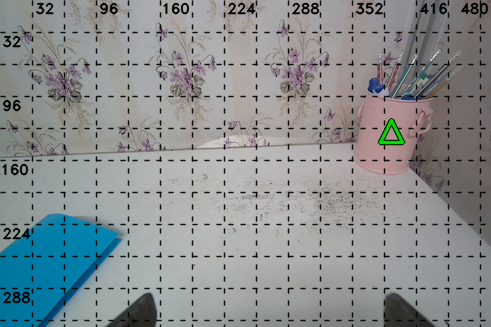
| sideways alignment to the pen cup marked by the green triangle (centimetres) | right 19.7 |
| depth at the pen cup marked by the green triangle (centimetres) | 36.5 |
